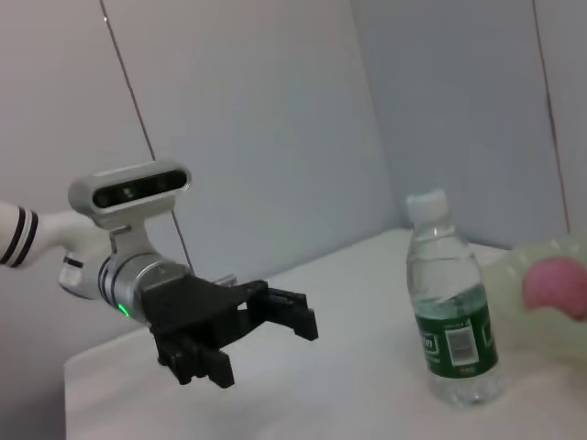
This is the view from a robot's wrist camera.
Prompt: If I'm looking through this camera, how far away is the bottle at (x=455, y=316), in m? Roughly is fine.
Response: Roughly 0.44 m from the viewpoint.

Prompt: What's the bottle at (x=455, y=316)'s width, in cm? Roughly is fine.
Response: 6 cm or so.

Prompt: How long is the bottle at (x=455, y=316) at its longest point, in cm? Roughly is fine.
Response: Looks like 18 cm.

